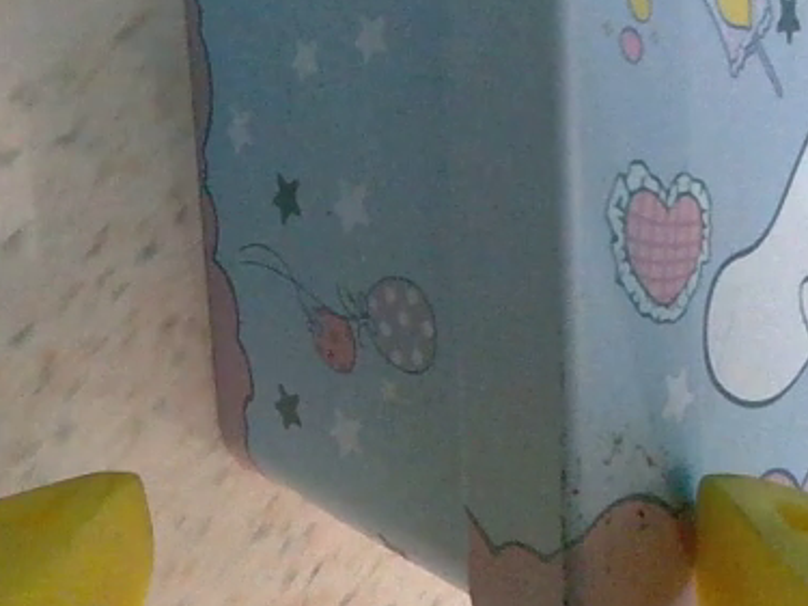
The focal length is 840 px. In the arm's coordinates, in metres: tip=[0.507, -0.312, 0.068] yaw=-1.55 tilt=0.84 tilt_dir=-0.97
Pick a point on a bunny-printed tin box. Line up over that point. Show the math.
Bunny-printed tin box: at (625, 26)
Where the gripper would land: (414, 518)
Error right in the image ≈ 0.007 m
Error up in the image ≈ 0.052 m
Image right, in the arm's axes = (cos(yaw), sin(yaw)) = (cos(-1.55), sin(-1.55)) = (0.021, -1.000)
Image up, in the arm's axes = (-sin(yaw), cos(yaw)) = (1.000, 0.021)
Move = error right × image right + error up × image up = 0.007 × (0.021, -1.000) + 0.052 × (1.000, 0.021) = (0.052, -0.006) m
Target = tip + move = (0.507, -0.312) + (0.052, -0.006) = (0.559, -0.318) m
Distance to move = √(0.052² + (-0.006)²) = 0.052 m
Lined up to begin with (within 0.02 m)? 0.052 ≥ 0.02, so no
